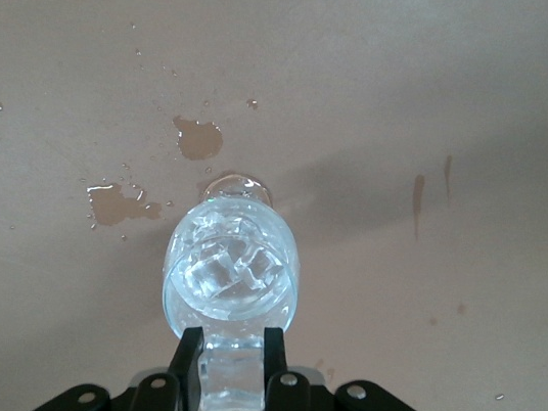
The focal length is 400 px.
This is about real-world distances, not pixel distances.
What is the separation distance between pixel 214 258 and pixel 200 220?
0.093 ft

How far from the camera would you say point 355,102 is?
36.0 centimetres

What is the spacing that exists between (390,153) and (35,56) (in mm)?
327

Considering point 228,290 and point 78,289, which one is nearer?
point 228,290

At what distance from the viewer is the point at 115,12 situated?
0.33 meters

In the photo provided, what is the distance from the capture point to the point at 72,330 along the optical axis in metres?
0.39

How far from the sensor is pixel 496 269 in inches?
15.88

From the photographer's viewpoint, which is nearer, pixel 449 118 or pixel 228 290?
pixel 228 290

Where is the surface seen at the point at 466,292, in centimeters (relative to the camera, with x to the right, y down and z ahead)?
(19.5, 8.9, 40.7)

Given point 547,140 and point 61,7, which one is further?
point 547,140

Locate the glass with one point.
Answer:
(285,266)

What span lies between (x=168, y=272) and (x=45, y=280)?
260 millimetres

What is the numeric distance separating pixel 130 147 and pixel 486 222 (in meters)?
0.35

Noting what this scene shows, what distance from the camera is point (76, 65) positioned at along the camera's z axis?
336 mm

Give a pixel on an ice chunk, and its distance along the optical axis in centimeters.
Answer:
[233,384], 15.0 centimeters

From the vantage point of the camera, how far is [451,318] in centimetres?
41.2

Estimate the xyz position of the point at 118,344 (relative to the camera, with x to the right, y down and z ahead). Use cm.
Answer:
(-15.8, 14.0, 39.3)

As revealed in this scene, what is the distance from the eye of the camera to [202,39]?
33.9 centimetres

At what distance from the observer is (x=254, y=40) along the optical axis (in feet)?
1.12
